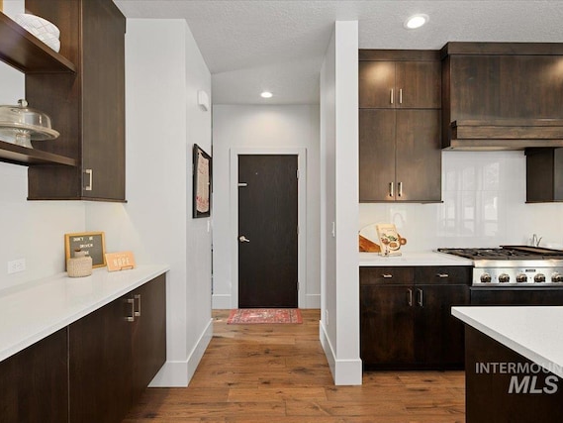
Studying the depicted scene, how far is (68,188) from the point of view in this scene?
207 cm

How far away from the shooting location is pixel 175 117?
265 cm

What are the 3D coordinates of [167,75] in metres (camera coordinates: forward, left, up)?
(2.66, 0.83, 0.98)

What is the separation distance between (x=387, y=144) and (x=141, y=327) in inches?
93.8

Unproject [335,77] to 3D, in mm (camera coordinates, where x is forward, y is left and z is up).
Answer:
(2715, -404, 992)

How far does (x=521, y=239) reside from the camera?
353 centimetres

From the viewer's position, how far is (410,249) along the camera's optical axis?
352cm

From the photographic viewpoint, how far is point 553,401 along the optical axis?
1.07m

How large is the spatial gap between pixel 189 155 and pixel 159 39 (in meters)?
0.85

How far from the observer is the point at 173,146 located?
2.66 m

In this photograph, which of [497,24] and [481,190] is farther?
[481,190]

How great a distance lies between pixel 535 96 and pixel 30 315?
3.79m

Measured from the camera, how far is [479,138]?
2.99 meters

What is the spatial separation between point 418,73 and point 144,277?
275cm

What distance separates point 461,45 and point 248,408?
127 inches

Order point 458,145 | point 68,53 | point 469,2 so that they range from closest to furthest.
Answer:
point 68,53 < point 469,2 < point 458,145

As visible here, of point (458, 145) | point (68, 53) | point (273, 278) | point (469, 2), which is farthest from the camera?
point (273, 278)

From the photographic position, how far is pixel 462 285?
9.41ft

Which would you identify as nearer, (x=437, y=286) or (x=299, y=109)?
(x=437, y=286)

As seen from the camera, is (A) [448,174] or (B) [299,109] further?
(B) [299,109]

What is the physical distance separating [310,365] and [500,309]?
6.29 ft

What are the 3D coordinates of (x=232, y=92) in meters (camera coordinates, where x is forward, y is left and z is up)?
(4.30, 0.58, 1.39)

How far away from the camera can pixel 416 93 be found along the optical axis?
125 inches
